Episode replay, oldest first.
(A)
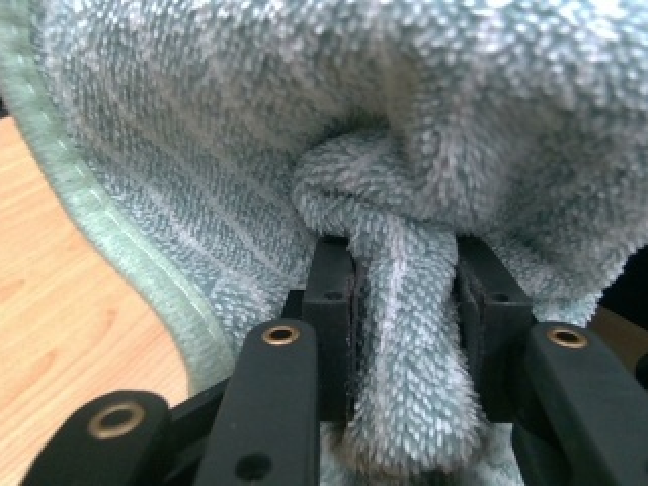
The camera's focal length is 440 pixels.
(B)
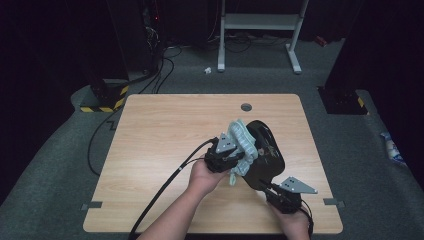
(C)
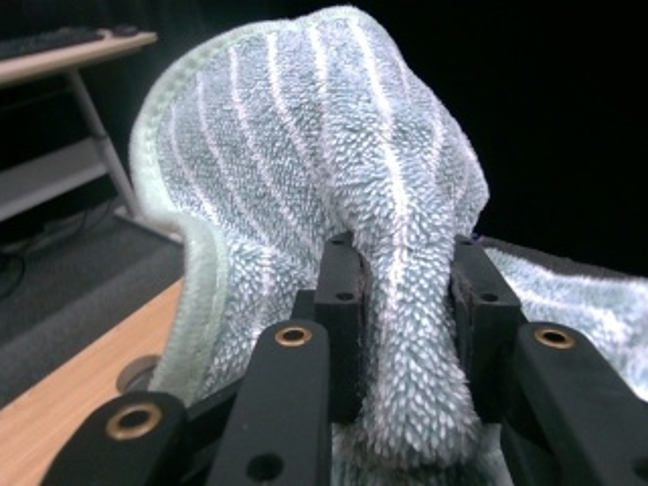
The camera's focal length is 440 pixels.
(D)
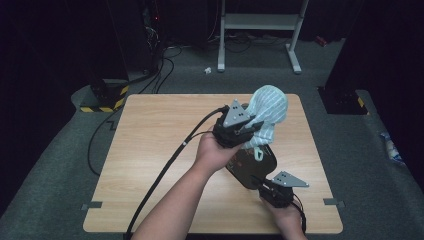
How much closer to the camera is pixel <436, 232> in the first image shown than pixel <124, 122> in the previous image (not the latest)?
175.0 centimetres

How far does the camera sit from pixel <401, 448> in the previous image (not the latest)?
7.4 centimetres

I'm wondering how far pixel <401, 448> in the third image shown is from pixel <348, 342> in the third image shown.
2.0 centimetres

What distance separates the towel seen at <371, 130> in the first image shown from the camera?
8.7 centimetres

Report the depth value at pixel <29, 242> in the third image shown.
190.0 centimetres

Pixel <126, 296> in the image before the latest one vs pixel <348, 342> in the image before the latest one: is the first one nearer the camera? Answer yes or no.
no

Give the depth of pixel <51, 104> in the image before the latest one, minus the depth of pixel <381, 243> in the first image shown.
152.8 centimetres

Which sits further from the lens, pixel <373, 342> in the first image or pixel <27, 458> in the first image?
pixel <27, 458> in the first image

